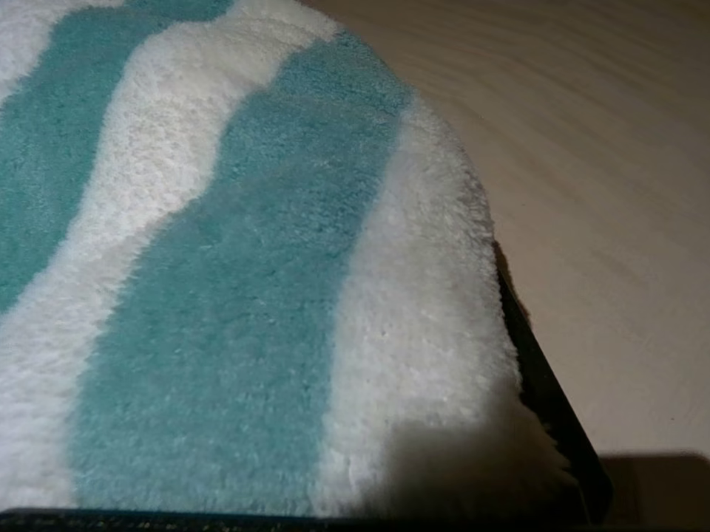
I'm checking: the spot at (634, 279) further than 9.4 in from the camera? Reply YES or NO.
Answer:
NO
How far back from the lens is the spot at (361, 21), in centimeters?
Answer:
28.5 cm or so.
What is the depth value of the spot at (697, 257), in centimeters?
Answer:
I'd say 16.2 cm.
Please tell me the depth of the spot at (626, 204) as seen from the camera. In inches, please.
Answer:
I'd estimate 7.1 in.
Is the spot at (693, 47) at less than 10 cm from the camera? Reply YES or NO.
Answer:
NO
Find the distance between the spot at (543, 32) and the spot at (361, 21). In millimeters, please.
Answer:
approx 105 mm
